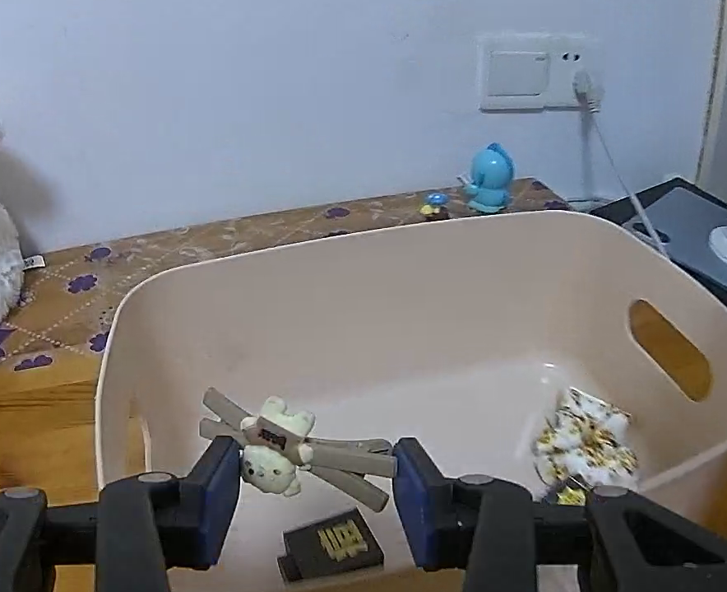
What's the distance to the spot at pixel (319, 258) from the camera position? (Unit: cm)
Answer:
34.3
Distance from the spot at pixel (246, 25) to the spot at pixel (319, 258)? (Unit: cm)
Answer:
31.3
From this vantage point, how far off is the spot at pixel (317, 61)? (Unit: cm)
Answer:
57.5
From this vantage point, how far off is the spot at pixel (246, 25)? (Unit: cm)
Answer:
53.3
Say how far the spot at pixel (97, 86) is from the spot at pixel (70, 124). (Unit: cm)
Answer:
4.6
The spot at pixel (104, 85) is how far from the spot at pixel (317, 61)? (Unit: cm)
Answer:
21.0
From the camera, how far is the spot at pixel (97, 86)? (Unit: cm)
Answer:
51.5
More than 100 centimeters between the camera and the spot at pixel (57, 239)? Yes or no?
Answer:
No.
